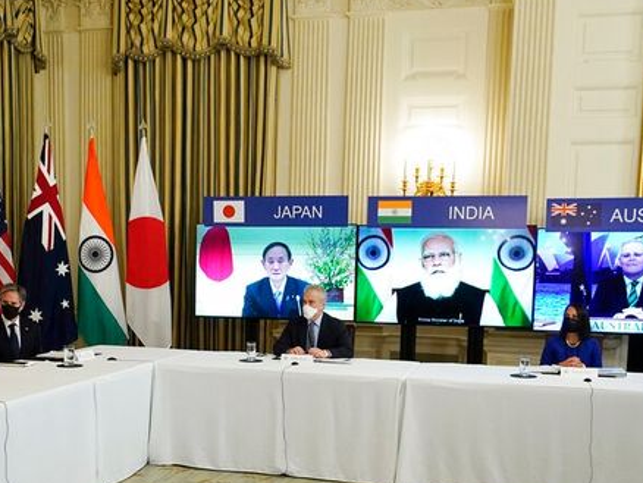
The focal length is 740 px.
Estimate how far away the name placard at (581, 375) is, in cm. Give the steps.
Edge pixels: (560, 374), (597, 374)
Real size ≈ 22.5 cm
Size in the image = 597 - 560 = 37 px
Distance = focal length × real size / size in the image = 740 × 22.5 / 37 = 450.0 cm
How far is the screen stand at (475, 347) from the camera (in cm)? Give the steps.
Edge pixels: (475, 325), (475, 364)
Real size ≈ 32.5 cm
Size in the image = 364 - 325 = 39 px
Distance = focal length × real size / size in the image = 740 × 32.5 / 39 = 616.7 cm
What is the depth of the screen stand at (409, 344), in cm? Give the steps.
Edge pixels: (408, 323), (407, 360)
Real size ≈ 32.0 cm
Size in the image = √((408 - 407)² + (360 - 323)²) = 37 px
Distance = focal length × real size / size in the image = 740 × 32.0 / 37 = 640.0 cm
